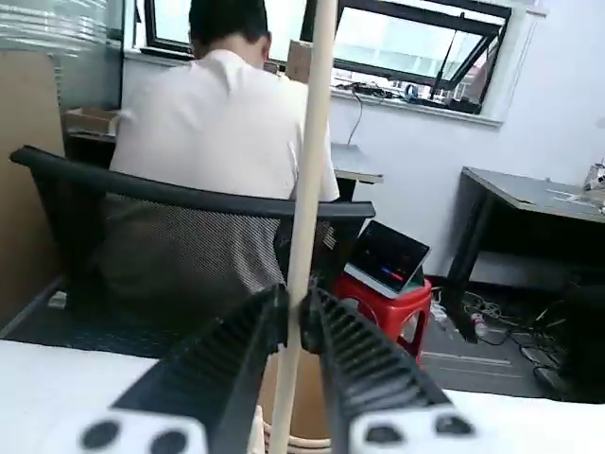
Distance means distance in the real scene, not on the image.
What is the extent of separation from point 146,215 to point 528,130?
1968 mm

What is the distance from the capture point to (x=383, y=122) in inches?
80.10

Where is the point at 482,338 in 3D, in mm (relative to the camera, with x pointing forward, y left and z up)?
(1854, -797, -501)

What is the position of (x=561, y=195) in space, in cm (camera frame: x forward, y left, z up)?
(181.6, -111.0, 11.0)

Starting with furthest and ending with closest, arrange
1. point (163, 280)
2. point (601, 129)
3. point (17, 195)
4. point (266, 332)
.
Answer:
point (601, 129) → point (17, 195) → point (163, 280) → point (266, 332)

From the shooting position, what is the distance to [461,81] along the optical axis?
215.0 cm

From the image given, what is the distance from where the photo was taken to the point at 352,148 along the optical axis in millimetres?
1974

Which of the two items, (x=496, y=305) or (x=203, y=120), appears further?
(x=496, y=305)

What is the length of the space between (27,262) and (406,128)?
1627 mm

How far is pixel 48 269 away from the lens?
1466 mm

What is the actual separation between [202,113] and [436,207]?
1.663 meters

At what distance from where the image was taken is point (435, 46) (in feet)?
6.925

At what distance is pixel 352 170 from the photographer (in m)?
1.589

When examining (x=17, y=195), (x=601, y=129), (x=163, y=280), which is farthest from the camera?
(x=601, y=129)

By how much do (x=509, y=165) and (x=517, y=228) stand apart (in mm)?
312

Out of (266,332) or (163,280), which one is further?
(163,280)

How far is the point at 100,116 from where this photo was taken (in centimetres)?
167.9

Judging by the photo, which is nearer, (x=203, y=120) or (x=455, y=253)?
(x=203, y=120)

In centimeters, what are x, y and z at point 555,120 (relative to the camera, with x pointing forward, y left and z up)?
(204.2, -122.3, 47.8)

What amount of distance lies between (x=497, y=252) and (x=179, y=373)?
225.3cm

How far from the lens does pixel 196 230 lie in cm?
68.0

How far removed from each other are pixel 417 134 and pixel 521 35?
62.1 cm

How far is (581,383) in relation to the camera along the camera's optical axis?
1.593m
